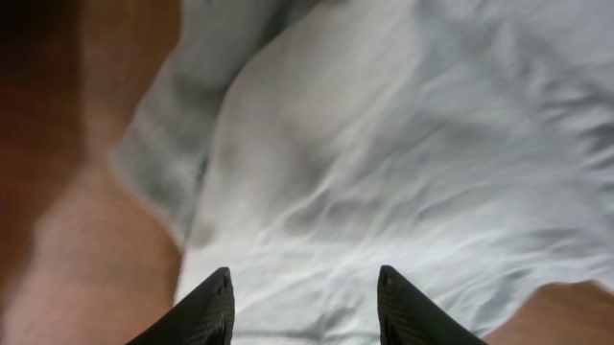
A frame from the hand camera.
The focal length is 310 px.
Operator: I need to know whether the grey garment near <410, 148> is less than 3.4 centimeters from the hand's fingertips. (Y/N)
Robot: N
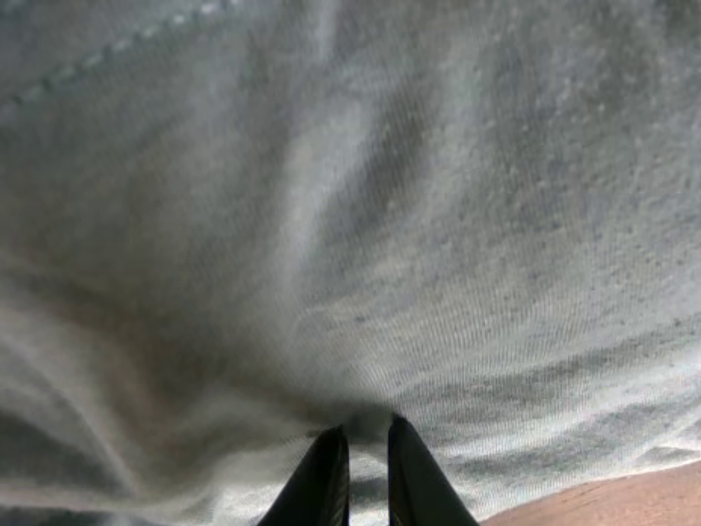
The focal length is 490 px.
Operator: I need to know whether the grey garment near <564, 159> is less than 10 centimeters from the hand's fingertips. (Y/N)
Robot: Y
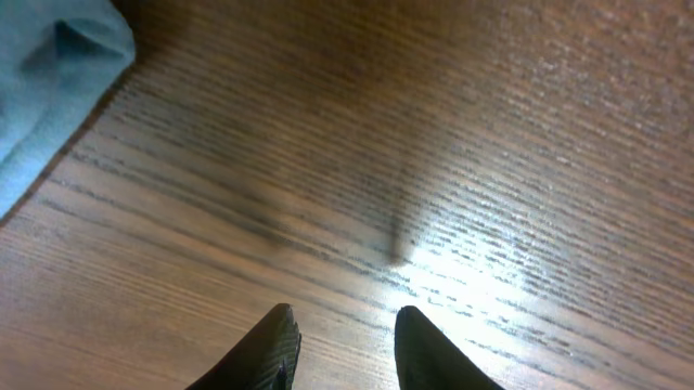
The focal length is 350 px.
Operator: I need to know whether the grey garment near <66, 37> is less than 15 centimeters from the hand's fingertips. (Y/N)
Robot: Y
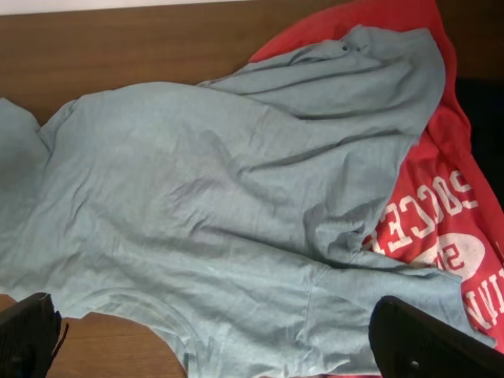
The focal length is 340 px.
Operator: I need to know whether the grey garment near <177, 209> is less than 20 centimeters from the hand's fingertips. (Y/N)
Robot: N
